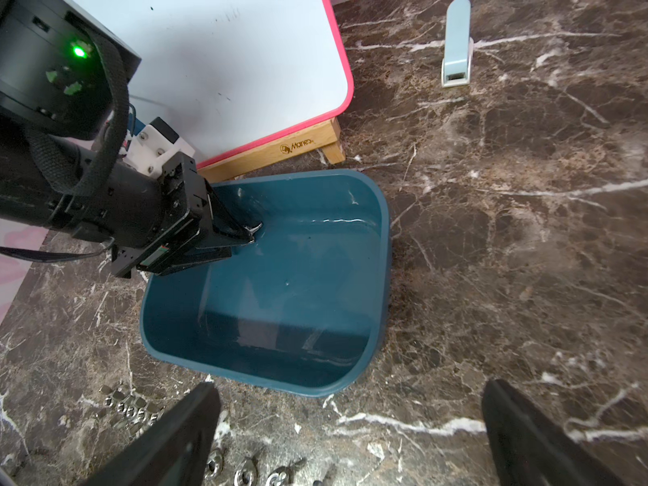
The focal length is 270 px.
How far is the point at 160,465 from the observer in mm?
72

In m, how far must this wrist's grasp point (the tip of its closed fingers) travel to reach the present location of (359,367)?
0.09

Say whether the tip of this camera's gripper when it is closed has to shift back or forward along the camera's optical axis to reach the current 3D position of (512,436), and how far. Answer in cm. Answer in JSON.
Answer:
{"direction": "back", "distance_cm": 2.3}

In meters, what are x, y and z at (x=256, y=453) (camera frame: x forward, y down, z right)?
(0.254, 0.180, -0.060)

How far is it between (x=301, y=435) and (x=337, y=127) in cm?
27.3

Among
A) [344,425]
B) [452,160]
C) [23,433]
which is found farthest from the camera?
[23,433]

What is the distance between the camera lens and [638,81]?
20.9 cm

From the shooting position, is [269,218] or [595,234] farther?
[269,218]

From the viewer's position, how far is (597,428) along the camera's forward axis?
0.526 ft

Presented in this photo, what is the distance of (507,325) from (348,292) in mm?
133

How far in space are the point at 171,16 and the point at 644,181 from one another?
0.41m

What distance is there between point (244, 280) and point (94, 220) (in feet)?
0.49

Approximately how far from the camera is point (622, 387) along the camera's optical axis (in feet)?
0.53

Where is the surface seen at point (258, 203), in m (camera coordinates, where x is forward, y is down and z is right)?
(0.302, -0.040, -0.070)

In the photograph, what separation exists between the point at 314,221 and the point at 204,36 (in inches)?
7.31

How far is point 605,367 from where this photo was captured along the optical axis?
167 millimetres

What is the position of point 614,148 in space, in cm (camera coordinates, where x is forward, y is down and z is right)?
(20.2, -7.2, 23.7)

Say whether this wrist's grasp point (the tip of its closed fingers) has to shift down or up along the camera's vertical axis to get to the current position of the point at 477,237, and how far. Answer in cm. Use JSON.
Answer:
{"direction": "up", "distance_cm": 5.5}

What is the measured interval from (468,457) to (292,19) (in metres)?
0.35

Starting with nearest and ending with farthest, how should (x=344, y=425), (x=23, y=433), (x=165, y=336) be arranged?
(x=344, y=425) < (x=165, y=336) < (x=23, y=433)

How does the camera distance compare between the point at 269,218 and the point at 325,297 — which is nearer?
the point at 325,297

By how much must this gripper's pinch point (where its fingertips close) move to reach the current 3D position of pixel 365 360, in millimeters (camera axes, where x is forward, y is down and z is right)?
(85, 22, 20)

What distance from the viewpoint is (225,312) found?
0.32 m

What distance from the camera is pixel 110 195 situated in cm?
19.9

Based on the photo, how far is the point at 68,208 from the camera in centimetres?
18.4

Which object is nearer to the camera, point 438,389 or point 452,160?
point 438,389

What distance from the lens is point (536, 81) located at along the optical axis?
249 millimetres
